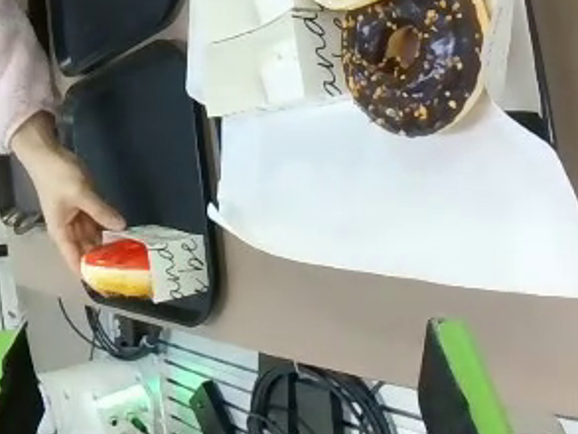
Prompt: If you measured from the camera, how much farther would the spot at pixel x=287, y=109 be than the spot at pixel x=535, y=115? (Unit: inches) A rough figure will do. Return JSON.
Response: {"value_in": 6}

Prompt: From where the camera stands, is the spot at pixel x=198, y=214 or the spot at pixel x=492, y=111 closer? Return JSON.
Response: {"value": "spot at pixel x=492, y=111"}

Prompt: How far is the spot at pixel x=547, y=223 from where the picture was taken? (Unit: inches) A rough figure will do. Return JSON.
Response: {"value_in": 13}

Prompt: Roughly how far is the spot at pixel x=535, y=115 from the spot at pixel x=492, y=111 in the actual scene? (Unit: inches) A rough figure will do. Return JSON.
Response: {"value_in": 1}

